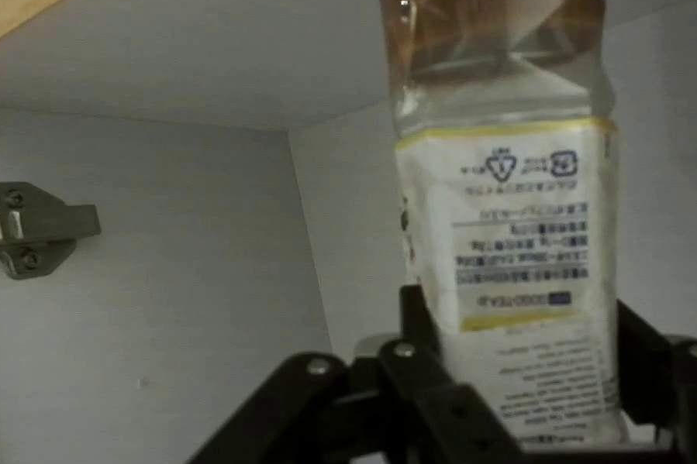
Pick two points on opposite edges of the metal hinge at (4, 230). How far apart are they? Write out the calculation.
Actual size ≈ 4.3 cm
Edge pixels: (4, 182), (4, 266)
Size in the image = 266 − 182 = 84 px
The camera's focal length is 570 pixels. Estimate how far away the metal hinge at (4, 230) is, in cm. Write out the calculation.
Distance from the camera = focal length × actual size / size in the image = 570 × 4.3 / 84 = 29.2 cm
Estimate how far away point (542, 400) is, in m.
0.136
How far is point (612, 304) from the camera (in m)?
0.139
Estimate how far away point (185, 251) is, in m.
0.382
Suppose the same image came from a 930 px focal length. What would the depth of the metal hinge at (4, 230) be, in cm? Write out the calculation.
Distance from the camera = focal length × actual size / size in the image = 930 × 4.3 / 84 = 47.6 cm
